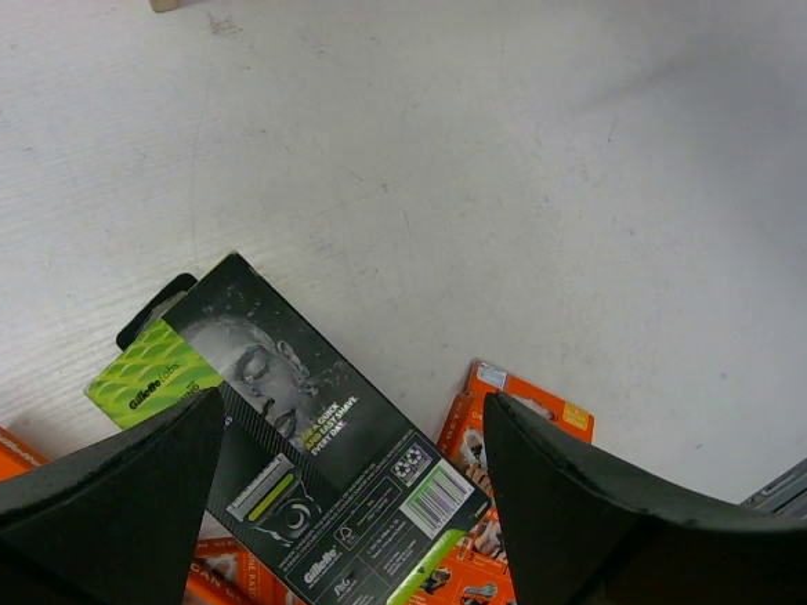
Seen in this image, does the gripper lie right or left of the black-and-lime-green cardboard box at <330, 486>?
A) left
B) right
Answer: B
Would a 4 centimeters forward shift leave the gripper's fingertips short of the black-and-lime-green cardboard box at <330, 486>?
A) No
B) Yes
Answer: A
